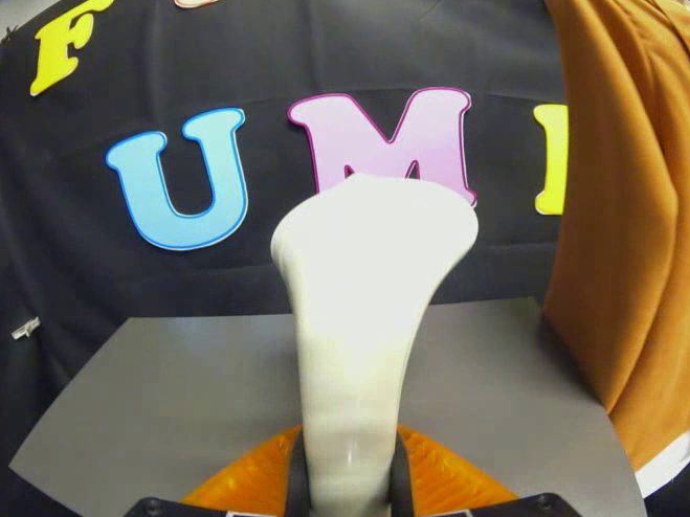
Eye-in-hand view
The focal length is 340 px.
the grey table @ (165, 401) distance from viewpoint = 27.1cm.
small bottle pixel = Not found.
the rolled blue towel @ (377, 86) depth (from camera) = Can't see any rolled blue towel.
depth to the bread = Not in the image.
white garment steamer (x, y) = (359, 316)
